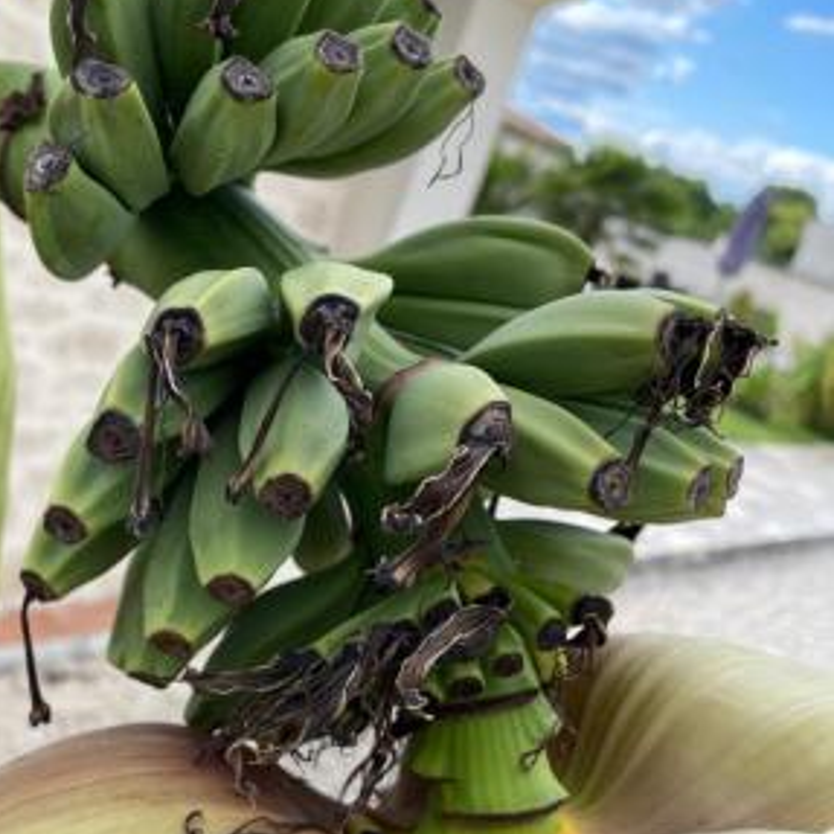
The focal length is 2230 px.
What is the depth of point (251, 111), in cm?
76.3
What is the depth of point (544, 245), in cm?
80.4
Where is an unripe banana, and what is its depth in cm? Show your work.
Position in the image: (597, 347)
Edge pixels: (469, 355), (704, 341)
Apparent size = sqrt((704 - 469)^2 + (355 - 341)^2) = 235 px
True size: about 7.6 cm
Depth = focal length * true size / apparent size = 2230 * 7.6 / 235 = 72.1 cm
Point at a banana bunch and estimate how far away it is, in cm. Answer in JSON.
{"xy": [341, 387], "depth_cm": 69.3}
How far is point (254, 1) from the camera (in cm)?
82.2
